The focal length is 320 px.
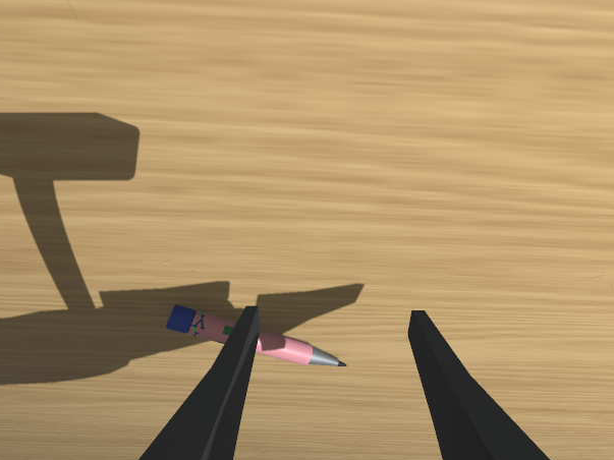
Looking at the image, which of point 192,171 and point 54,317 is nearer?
point 192,171

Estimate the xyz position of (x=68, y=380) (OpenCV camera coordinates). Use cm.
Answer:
(-23.9, 15.0, 32.7)

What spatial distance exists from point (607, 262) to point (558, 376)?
171 mm

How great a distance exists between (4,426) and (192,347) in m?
0.39

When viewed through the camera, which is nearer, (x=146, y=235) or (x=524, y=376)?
(x=146, y=235)

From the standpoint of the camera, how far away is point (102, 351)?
0.28 meters

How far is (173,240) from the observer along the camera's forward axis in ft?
0.61

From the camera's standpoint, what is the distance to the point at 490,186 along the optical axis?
0.15 m

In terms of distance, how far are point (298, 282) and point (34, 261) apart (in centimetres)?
16.4

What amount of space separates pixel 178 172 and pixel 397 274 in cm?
13.9

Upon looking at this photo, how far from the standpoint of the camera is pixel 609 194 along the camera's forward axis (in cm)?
15.6

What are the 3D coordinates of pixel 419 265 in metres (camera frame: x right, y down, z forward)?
(0.069, 0.021, 0.195)

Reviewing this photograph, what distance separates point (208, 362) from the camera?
29.4 centimetres

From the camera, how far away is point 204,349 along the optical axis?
27.7 cm

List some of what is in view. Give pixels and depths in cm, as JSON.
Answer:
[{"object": "marker", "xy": [266, 342], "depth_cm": 24.0}]

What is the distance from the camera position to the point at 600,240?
0.582ft

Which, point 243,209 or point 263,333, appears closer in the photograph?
point 243,209

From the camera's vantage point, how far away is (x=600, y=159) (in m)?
0.14
